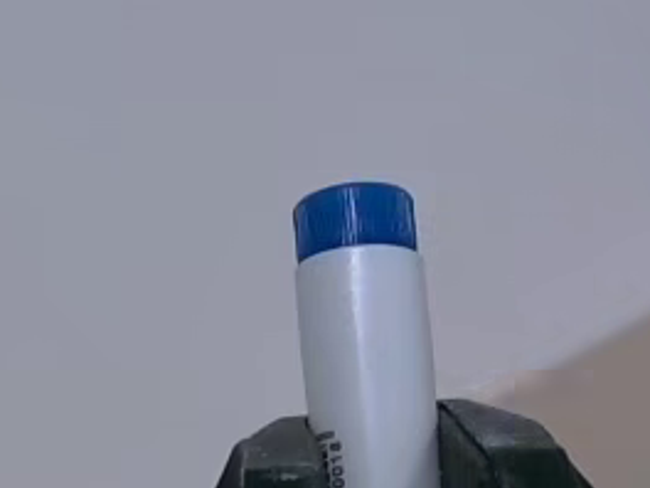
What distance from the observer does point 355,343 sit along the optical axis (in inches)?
3.79

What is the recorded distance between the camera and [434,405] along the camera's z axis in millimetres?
96

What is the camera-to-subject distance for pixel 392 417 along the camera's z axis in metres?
0.093

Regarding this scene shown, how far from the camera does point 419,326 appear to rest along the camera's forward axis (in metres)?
0.099

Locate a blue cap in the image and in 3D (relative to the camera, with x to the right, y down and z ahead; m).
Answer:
(358,220), at (0.003, -0.002, 0.102)

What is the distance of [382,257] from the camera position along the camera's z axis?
0.100 metres
